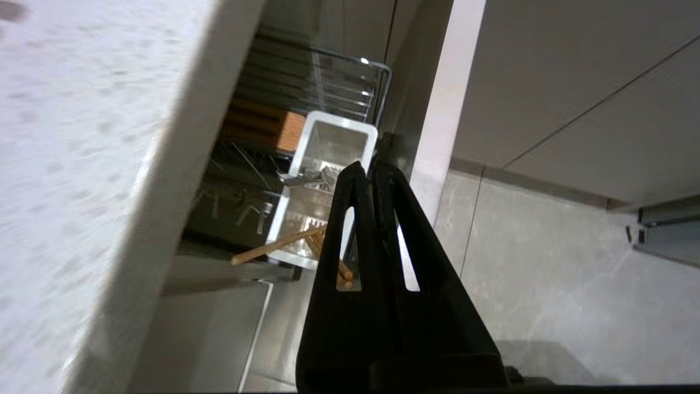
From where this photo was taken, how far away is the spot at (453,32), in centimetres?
20.9
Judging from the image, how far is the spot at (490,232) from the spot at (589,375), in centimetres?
41.1
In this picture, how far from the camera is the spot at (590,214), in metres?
0.994
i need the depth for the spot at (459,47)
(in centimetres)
20.8
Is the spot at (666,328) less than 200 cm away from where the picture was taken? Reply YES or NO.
YES.
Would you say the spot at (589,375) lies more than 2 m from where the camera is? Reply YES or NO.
NO.
